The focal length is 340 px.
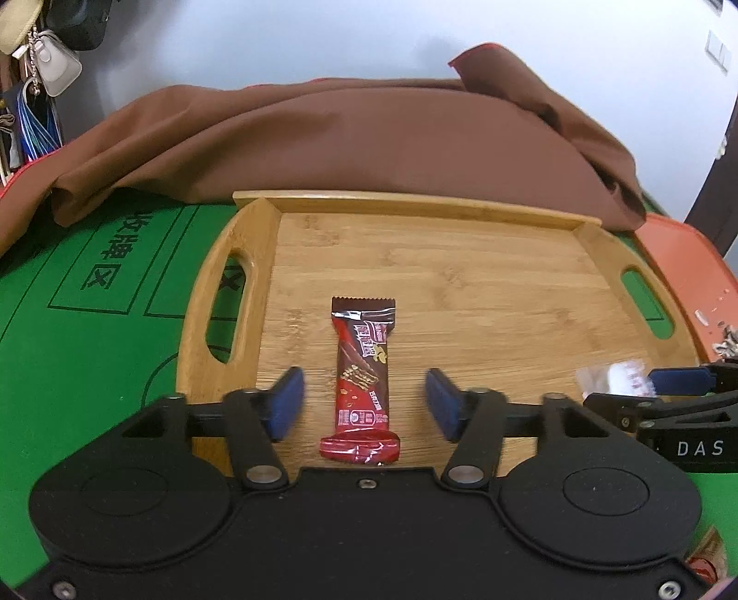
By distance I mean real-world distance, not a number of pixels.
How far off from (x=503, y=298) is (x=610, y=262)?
0.478ft

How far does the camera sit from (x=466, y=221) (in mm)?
302

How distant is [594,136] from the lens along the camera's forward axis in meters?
0.407

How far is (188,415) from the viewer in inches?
3.36

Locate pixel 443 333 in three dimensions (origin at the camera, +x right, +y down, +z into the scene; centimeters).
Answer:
(4.8, 2.7, 21.1)

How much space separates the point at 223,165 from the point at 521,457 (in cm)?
31.9

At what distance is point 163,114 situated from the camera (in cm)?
27.8

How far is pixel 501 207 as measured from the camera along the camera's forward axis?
0.984ft

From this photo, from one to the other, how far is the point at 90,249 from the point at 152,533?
319 millimetres

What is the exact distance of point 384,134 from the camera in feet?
0.994

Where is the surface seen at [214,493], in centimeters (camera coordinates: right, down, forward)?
(-2.8, 3.7, 5.0)

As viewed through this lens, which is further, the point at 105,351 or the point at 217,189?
the point at 217,189

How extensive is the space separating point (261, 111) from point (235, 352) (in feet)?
0.704

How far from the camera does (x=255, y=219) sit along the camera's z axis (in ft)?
0.805

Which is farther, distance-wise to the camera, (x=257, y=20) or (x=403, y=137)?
(x=257, y=20)

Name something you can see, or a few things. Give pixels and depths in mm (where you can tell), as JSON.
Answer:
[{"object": "wooden tray", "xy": [462, 259], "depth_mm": 264}, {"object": "candy", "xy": [613, 376], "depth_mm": 173}, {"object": "green printed mat", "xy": [68, 324]}]

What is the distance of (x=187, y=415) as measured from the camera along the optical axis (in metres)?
0.083
